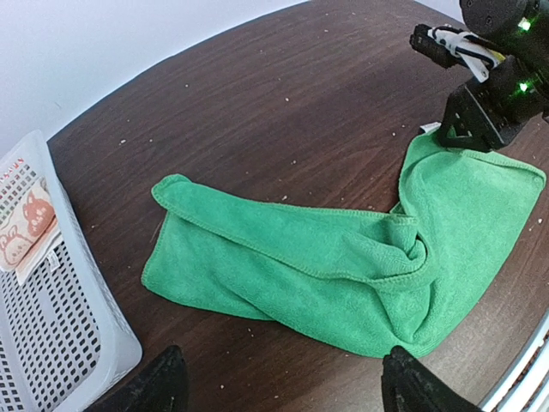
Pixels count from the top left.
(1) Sideways distance, fingertips to the white perforated plastic basket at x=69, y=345? Round it.
Solution: Left 24cm.
(2) Do we move right or left to line up with the green towel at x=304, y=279?
Solution: Right.
(3) how far is the white perforated plastic basket in front of gripper along the direction its pointing
Round it.
Solution: 9cm.
(4) 8cm forward along the gripper axis — would that still leave it short of the green towel?
Solution: Yes.
(5) Based on the wrist camera, what up or down move of the end effector aligns it with the white perforated plastic basket? Round it.
Solution: Down 15cm.
